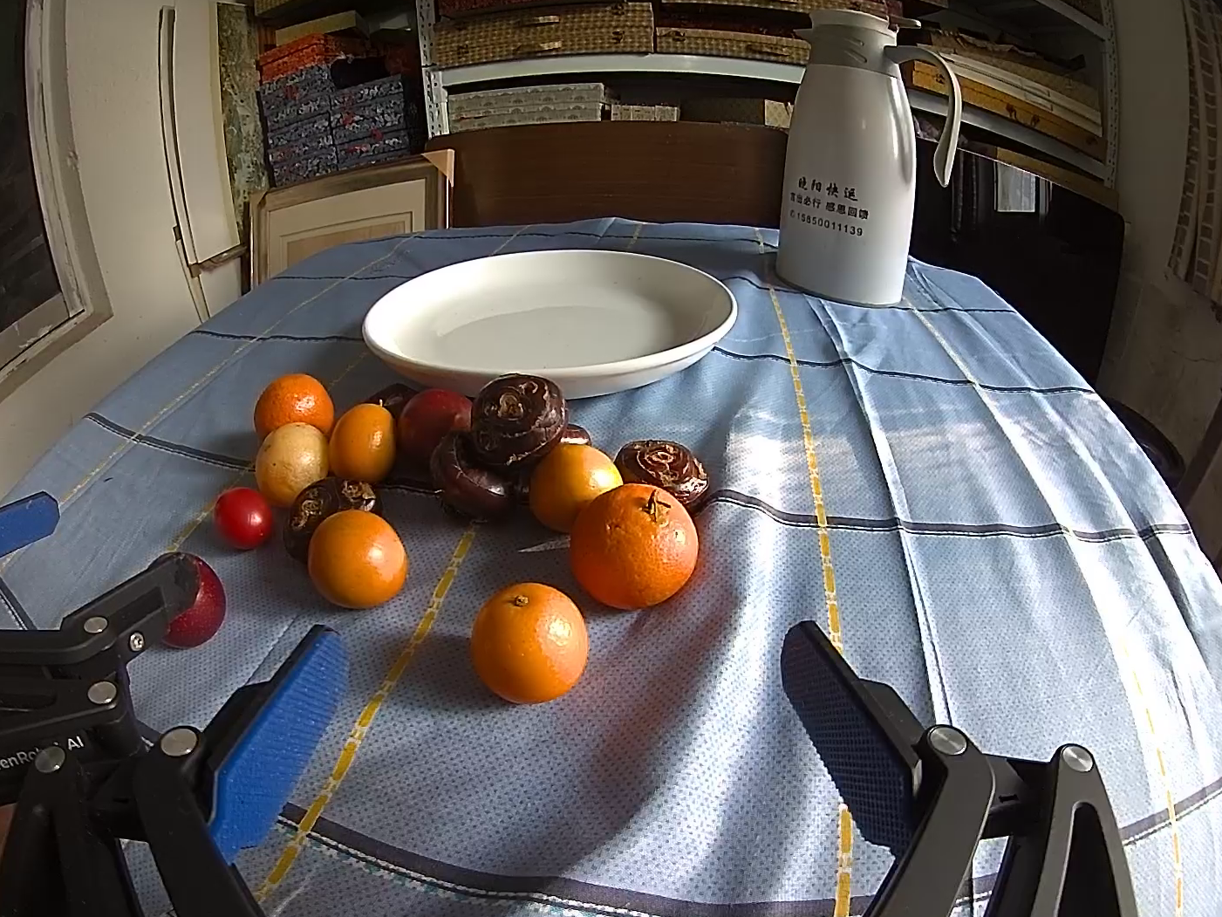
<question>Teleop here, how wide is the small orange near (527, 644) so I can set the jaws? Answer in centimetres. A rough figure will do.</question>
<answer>Approximately 4 centimetres.</answer>
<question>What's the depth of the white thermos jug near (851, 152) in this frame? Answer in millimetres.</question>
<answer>Depth: 371 millimetres.</answer>
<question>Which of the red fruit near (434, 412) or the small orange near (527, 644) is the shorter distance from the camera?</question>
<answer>Closer: the small orange</answer>
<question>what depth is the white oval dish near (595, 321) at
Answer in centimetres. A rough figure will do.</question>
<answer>39 centimetres, roughly.</answer>
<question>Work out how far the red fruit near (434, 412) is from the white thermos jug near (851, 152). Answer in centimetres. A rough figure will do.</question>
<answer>Looks like 43 centimetres.</answer>
